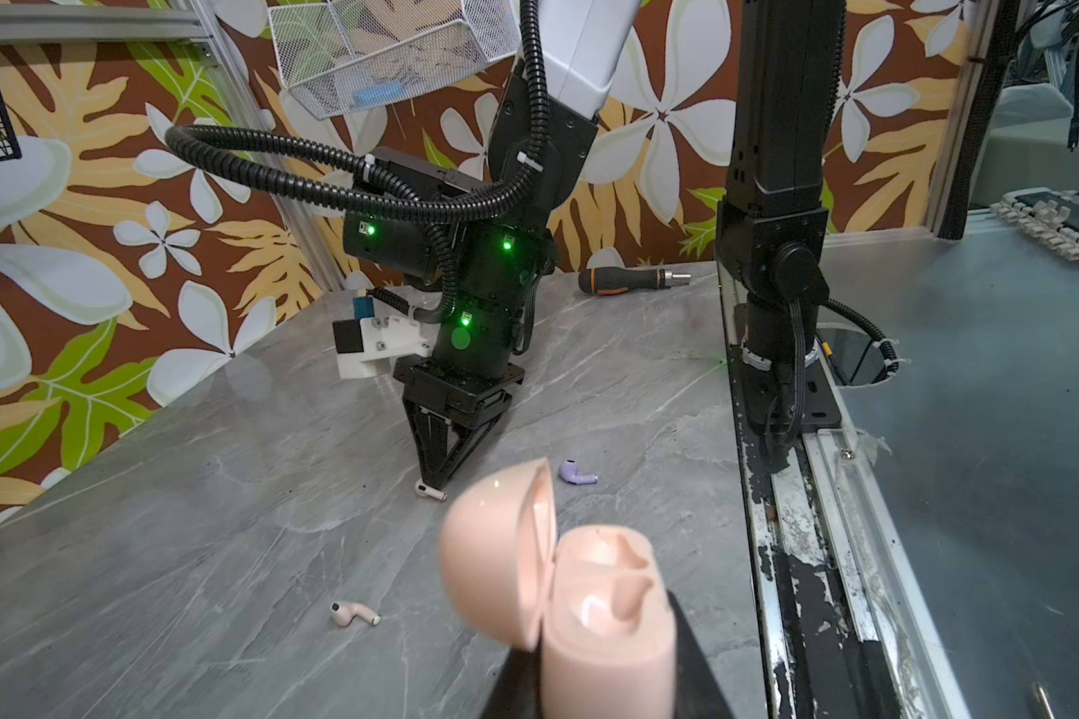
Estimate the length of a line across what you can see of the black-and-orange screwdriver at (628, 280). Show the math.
Actual size ≈ 15.4 cm
Edges: (578, 280), (689, 280)
Size in pixels = 689 - 578 = 111 px
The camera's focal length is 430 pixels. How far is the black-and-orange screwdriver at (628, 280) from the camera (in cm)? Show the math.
Distance from the camera = focal length * actual size / size in pixels = 430 * 15.4 / 111 = 59.7 cm
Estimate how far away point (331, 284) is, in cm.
84.7
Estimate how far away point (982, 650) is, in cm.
22.2
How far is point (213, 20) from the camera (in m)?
0.637
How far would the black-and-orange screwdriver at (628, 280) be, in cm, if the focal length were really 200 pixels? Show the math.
Distance from the camera = focal length * actual size / size in pixels = 200 * 15.4 / 111 = 27.7 cm
